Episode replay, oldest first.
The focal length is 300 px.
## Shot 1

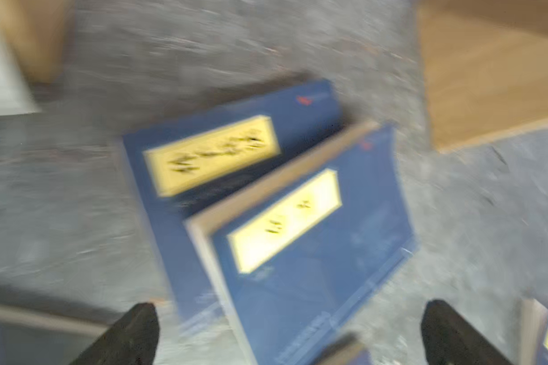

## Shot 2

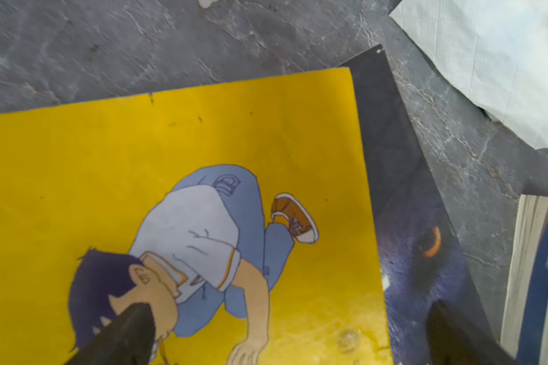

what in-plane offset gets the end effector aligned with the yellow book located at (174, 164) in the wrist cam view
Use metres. 0.039 m left / 0.033 m up
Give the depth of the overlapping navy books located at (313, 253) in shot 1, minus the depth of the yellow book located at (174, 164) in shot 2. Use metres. 0.119 m
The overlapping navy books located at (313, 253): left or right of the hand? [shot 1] right
